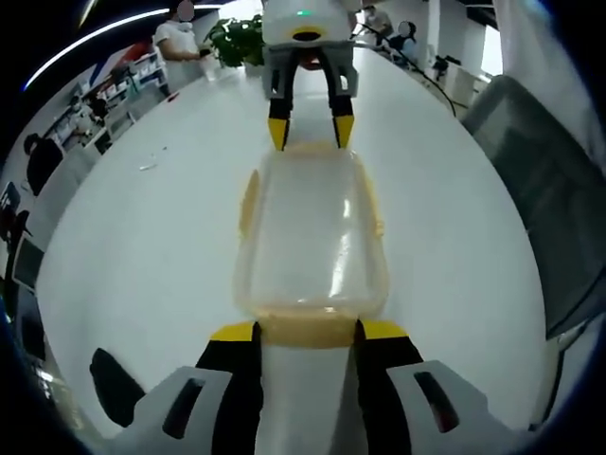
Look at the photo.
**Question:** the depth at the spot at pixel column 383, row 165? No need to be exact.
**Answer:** About 209 millimeters.

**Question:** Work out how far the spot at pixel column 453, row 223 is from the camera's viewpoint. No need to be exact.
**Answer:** Approximately 159 millimeters.

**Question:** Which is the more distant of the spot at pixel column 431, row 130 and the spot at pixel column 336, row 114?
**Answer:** The spot at pixel column 431, row 130 lies farther out.

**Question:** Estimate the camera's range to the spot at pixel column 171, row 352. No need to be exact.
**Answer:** Looks like 111 millimeters.

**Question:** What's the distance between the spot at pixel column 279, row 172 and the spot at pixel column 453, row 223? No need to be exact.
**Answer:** Roughly 184 millimeters in a straight line.

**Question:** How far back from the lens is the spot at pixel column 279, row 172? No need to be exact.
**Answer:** About 202 millimeters.

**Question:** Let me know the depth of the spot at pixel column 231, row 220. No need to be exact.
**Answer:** The spot at pixel column 231, row 220 sits about 179 millimeters away.

